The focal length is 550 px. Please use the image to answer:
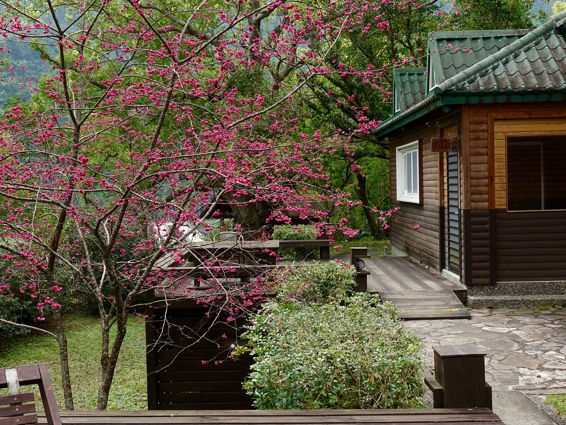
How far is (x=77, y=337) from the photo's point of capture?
11634 mm

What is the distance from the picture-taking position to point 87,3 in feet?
15.7

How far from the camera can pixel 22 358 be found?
10.4m

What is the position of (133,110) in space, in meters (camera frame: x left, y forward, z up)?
(1.65, 5.89, 1.12)

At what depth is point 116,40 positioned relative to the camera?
5471mm

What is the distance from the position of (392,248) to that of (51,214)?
12415 millimetres

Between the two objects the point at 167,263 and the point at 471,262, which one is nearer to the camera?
the point at 167,263

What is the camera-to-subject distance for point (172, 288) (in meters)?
6.18

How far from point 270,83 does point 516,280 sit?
9067mm

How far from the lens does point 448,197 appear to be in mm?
10311

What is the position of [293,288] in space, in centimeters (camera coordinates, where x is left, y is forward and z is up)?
(-12, 671, -93)

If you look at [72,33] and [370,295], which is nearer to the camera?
[72,33]

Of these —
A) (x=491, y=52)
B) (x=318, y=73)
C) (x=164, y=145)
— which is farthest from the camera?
(x=491, y=52)

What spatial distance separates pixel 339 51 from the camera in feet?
57.5

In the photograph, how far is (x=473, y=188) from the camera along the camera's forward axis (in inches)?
359

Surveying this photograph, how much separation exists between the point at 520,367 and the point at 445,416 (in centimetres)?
366

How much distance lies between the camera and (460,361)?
3191mm

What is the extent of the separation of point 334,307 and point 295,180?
1296 millimetres

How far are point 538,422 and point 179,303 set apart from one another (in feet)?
12.2

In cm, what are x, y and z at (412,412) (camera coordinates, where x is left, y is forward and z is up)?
(-73, 316, -113)

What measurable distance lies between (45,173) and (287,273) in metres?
3.32

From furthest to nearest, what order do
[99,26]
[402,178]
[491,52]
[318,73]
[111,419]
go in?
[402,178] > [491,52] > [99,26] > [318,73] > [111,419]
